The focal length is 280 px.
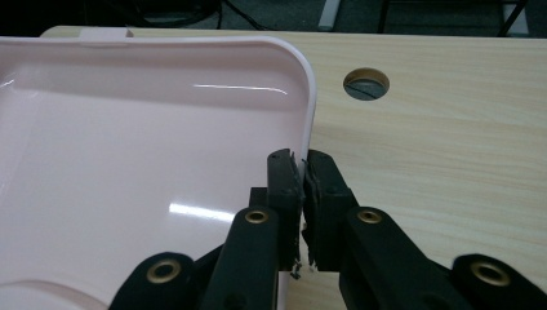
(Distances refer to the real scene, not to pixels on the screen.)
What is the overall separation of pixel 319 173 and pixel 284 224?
0.020m

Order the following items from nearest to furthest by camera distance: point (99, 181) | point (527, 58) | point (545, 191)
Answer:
point (99, 181) < point (545, 191) < point (527, 58)

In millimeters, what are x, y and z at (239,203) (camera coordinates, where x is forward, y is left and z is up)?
(168, 20, -29)

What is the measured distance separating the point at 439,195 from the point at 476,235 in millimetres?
39

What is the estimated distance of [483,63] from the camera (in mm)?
304

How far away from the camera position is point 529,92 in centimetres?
27.7

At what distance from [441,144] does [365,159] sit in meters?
0.073

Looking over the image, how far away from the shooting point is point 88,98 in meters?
0.217

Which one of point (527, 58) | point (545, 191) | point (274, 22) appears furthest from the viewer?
point (274, 22)

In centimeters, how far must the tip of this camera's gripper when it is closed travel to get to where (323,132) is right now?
18.7

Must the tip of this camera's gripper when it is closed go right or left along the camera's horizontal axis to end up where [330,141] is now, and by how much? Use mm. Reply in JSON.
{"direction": "right", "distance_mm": 50}

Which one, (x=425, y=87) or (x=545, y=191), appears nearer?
(x=545, y=191)

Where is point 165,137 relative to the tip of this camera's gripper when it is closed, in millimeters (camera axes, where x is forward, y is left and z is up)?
(84, 84, 18)

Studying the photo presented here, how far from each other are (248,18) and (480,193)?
56.76 inches

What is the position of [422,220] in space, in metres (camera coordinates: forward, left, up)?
(0.232, -0.124, -0.055)

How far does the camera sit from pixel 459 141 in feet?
0.861

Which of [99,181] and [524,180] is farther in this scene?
[524,180]

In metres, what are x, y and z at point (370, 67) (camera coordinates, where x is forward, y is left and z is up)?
(0.326, -0.114, 0.101)

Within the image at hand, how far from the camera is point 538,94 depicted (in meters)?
0.274

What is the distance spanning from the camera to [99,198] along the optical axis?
19.3 centimetres

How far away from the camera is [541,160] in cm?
24.1

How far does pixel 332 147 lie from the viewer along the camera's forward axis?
28.0 centimetres

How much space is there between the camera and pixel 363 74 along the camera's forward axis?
12.96 inches

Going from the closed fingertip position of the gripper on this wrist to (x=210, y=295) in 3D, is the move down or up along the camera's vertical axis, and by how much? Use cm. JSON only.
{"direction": "down", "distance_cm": 1.8}

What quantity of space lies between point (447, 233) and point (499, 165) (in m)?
0.082

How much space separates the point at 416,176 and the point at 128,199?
0.236 meters

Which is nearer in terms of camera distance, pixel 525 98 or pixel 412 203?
pixel 412 203
